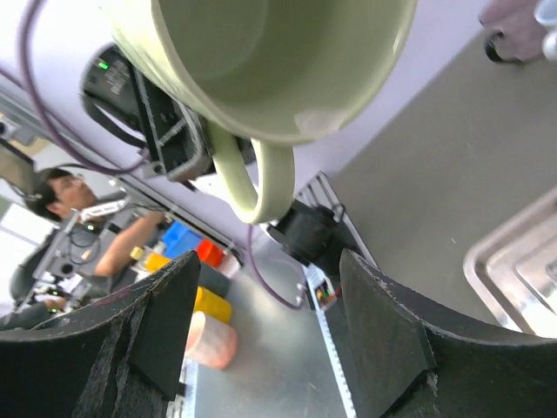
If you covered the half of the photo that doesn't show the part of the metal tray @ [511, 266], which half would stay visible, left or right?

right

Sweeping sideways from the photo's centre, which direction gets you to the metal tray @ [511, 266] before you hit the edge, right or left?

right

